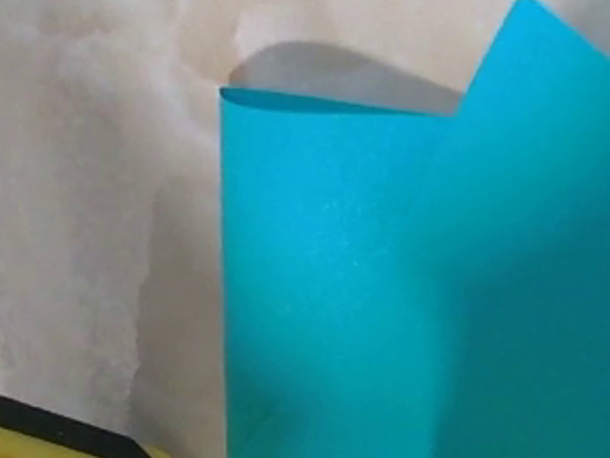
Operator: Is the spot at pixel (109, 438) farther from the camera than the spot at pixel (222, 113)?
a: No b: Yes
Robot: b
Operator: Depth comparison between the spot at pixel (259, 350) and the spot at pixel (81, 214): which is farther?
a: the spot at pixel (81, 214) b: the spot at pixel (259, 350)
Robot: a
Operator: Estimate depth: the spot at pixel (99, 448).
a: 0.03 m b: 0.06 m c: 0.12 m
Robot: c
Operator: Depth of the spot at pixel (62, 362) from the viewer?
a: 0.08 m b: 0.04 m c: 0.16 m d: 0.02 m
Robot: c
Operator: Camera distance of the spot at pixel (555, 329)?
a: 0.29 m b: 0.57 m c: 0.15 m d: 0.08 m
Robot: d
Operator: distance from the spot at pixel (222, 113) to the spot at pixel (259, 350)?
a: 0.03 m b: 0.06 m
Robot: a
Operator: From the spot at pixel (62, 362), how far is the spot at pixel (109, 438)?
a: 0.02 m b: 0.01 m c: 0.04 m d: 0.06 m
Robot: c
